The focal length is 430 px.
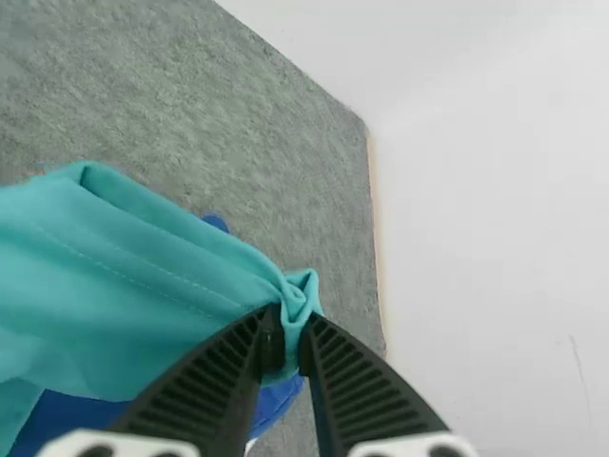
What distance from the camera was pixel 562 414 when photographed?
362mm

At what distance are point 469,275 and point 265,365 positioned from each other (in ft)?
1.186

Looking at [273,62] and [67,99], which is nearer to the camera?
[67,99]

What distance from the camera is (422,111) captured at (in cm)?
52.5

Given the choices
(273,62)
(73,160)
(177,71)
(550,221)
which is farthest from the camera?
(273,62)

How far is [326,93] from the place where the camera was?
0.523 m

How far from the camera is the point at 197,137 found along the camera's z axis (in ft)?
1.157

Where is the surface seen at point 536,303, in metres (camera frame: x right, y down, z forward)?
(0.205, 0.068, 0.396)

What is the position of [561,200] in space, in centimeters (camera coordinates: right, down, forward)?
(23.1, -2.7, 40.0)

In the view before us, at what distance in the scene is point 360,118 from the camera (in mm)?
569

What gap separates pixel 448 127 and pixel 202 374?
0.464 metres

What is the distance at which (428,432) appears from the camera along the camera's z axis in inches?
3.06

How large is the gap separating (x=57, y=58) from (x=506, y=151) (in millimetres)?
402

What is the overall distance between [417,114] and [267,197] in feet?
0.791

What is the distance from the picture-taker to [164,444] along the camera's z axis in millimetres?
73

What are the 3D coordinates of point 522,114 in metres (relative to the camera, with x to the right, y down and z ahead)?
(0.214, -0.117, 0.439)

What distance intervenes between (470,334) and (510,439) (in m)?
0.095

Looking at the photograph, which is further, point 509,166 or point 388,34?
point 388,34

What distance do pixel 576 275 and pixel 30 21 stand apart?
45.9cm

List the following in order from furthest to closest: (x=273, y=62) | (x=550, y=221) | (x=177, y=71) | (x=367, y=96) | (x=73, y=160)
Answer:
(x=367, y=96) → (x=273, y=62) → (x=550, y=221) → (x=177, y=71) → (x=73, y=160)

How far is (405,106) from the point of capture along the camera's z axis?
543mm

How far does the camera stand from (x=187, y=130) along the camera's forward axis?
346mm
